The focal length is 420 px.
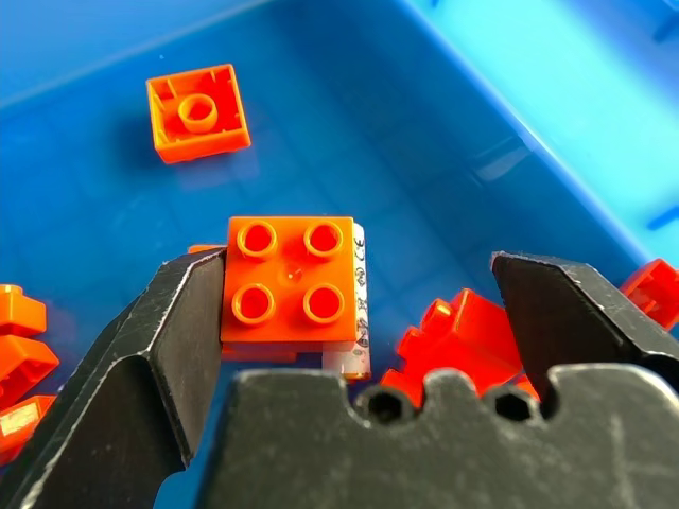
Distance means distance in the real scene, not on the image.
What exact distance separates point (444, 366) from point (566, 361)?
0.038 metres

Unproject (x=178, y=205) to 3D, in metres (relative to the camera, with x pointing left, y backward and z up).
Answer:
(0.054, -0.144, 0.016)

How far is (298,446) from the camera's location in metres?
0.044

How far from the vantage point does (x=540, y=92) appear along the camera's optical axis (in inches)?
6.01

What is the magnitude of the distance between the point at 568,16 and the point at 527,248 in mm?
108

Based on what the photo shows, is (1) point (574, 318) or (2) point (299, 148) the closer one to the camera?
(1) point (574, 318)

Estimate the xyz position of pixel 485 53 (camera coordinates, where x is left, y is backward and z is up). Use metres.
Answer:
(-0.058, -0.160, 0.077)

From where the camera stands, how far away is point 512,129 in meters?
0.154

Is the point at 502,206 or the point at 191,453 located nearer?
the point at 191,453

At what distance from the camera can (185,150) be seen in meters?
0.141

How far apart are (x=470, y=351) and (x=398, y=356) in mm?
29

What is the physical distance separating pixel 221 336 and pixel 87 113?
0.119m

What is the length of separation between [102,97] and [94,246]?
0.063 m

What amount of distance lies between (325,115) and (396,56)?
0.129ft

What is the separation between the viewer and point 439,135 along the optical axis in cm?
15.5

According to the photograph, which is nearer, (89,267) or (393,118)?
(89,267)

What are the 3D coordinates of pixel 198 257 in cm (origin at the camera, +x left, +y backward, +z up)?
(3.0, -9.4, -0.1)

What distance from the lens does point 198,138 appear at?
13.9 cm

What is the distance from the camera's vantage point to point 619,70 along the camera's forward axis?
163 millimetres

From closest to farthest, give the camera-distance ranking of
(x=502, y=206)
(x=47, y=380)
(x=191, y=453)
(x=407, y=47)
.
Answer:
(x=191, y=453) < (x=47, y=380) < (x=502, y=206) < (x=407, y=47)

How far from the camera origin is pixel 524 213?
5.60 inches

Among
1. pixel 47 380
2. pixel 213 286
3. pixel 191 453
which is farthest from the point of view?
pixel 47 380

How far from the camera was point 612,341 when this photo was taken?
0.064 m
